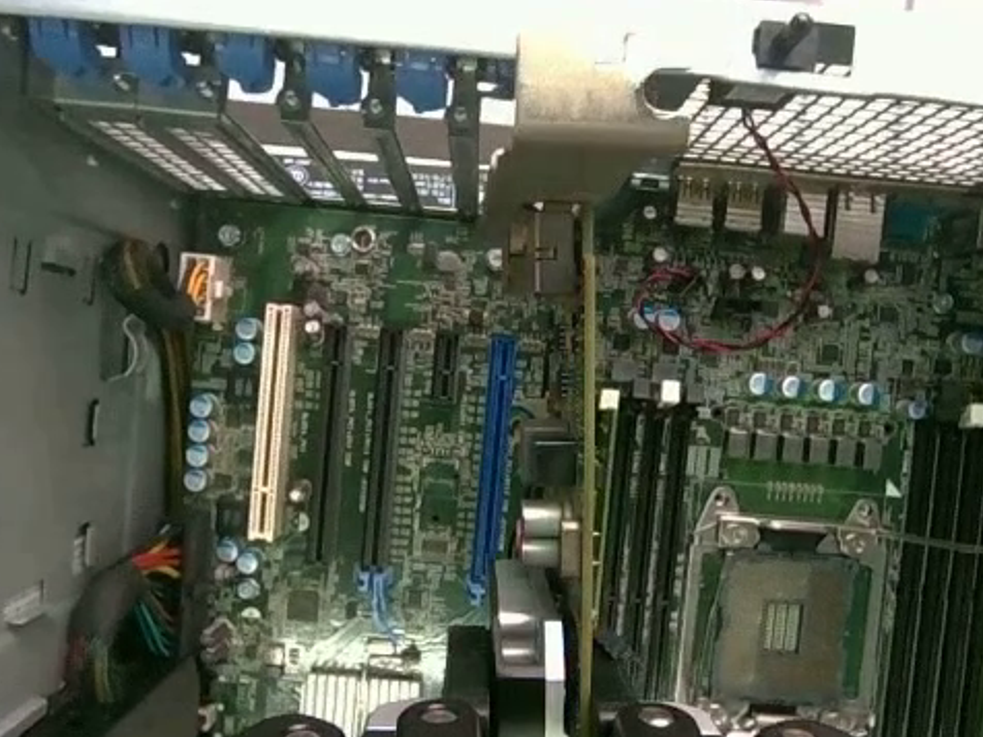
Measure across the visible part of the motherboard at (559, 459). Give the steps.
True size: about 27.3 cm
Edge pixels: (189, 461), (912, 458)
Size in the image = sqrt((912 - 189)^2 + (461 - 458)^2) = 723 px
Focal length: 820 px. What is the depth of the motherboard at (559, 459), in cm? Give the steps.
Distance from the camera = focal length * true size / size in the image = 820 * 27.3 / 723 = 31.0 cm
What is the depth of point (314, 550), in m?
0.300
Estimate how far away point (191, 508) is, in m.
0.302
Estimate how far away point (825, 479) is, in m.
0.310
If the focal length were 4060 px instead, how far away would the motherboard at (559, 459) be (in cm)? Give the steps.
Distance from the camera = focal length * true size / size in the image = 4060 * 27.3 / 723 = 153.3 cm
